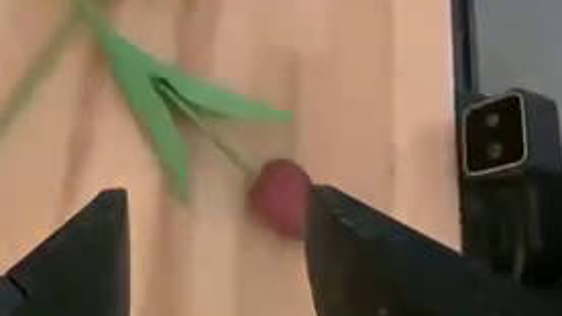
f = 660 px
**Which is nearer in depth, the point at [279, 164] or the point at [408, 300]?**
the point at [408, 300]

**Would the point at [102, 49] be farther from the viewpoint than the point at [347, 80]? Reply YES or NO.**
NO

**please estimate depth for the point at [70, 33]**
0.334 meters

